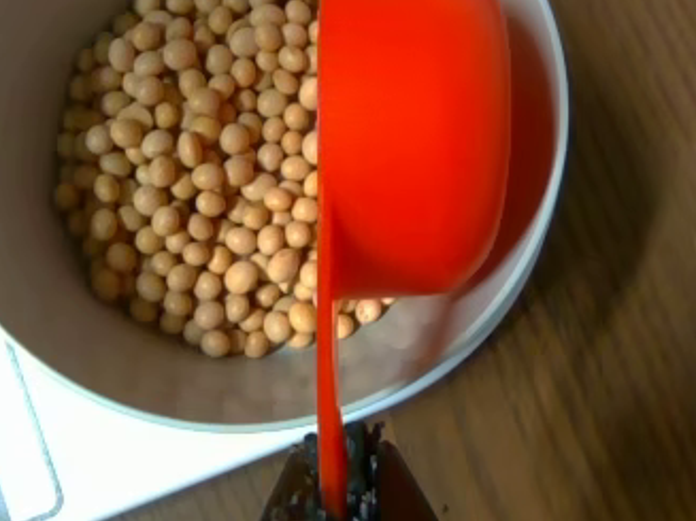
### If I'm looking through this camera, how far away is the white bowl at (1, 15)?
13.5 cm

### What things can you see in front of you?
I can see a red-orange scoop, a white bowl of round beige beans, a white object under the bowl, a wooden surface and my dark gripper.

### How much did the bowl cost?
I can't tell the bowl's price from a photo.

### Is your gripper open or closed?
Closed on the scoop's handle

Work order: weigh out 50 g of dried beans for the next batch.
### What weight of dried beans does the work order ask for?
50 g

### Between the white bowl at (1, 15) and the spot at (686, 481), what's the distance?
21.5 cm

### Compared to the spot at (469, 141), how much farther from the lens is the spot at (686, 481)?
9.2 cm

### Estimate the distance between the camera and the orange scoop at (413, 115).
11.1 cm

